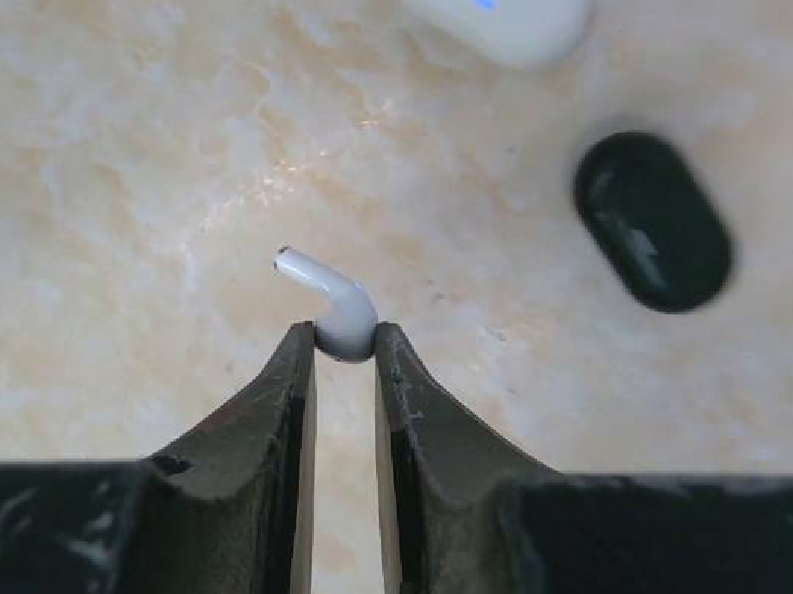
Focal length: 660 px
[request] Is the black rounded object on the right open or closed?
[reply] Closed
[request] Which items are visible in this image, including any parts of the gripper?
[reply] White earbud, black rounded case, partly visible white object, gripper jaws
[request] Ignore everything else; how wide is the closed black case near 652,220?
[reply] 3.6 cm, roughly.
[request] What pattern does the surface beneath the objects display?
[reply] The surface displays a mottled, marble-like pattern in cream and tan tones.
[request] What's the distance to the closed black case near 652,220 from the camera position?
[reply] Looks like 21.4 cm.
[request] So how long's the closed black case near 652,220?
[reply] It's 6.5 cm long.
